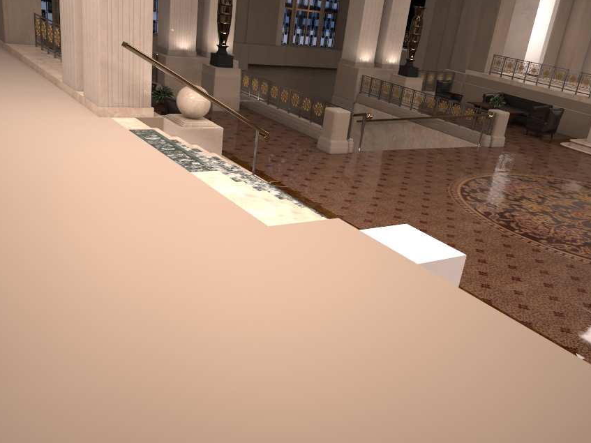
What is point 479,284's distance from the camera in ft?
23.2

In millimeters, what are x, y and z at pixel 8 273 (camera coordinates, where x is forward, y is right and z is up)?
(3921, -1820, -334)

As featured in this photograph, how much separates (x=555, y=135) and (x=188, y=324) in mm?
16409

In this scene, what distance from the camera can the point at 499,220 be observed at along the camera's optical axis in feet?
31.3

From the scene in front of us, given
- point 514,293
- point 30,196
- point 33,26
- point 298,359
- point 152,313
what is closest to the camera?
point 298,359

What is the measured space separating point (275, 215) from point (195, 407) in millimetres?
2867

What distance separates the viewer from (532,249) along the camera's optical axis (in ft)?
27.7

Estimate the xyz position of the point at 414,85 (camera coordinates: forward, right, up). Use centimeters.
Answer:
(1784, 340, 384)

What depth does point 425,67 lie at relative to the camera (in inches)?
894

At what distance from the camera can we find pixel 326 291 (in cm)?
424

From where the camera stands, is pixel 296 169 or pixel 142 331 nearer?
pixel 142 331

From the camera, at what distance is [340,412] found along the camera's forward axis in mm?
2974

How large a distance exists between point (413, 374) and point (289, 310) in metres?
0.93

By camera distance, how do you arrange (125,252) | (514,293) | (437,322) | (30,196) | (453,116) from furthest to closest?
(453,116)
(514,293)
(30,196)
(125,252)
(437,322)

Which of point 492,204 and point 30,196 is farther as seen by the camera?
point 492,204

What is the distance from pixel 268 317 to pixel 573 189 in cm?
1001

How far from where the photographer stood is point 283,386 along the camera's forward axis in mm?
3129

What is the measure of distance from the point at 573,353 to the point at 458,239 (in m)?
2.86

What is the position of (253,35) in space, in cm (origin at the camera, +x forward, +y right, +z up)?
(2378, -155, 689)

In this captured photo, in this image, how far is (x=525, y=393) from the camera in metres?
3.33

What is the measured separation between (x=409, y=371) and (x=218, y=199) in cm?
292

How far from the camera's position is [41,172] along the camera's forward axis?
5.87 metres

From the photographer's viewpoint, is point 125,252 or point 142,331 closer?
point 142,331
